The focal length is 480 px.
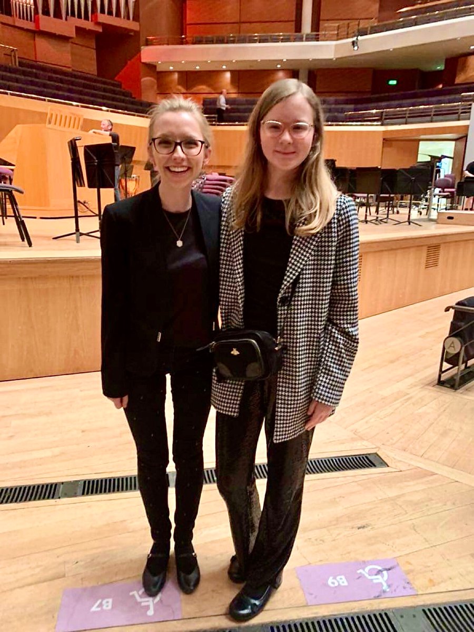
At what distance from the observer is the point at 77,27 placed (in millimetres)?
12750

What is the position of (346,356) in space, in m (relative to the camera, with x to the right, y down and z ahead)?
(0.24, 0.09, 1.02)

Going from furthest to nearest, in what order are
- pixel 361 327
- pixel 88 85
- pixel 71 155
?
pixel 88 85 > pixel 361 327 > pixel 71 155

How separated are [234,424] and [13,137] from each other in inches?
206

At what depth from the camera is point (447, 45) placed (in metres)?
12.4

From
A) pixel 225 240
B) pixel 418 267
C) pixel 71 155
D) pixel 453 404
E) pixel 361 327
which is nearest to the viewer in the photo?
pixel 225 240

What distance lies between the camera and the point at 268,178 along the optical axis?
999mm

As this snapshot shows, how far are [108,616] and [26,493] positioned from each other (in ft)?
2.09

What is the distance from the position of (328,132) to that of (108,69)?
7000 mm

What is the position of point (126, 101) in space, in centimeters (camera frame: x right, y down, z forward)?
(-272, -528, 1173)

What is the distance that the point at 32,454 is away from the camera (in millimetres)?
1870

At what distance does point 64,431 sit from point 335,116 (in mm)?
12935

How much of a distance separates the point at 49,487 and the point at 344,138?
12.3 m

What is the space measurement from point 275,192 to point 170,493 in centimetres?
115

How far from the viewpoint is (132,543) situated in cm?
141

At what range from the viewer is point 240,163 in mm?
1029

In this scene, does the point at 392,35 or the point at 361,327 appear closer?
the point at 361,327

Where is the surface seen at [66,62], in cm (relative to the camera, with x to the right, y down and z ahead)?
(-443, -658, 1232)

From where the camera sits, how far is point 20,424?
209cm

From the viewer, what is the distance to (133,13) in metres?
13.8

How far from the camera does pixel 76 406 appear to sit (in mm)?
2275

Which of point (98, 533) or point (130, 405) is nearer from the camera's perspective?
point (130, 405)

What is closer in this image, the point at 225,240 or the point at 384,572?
the point at 225,240
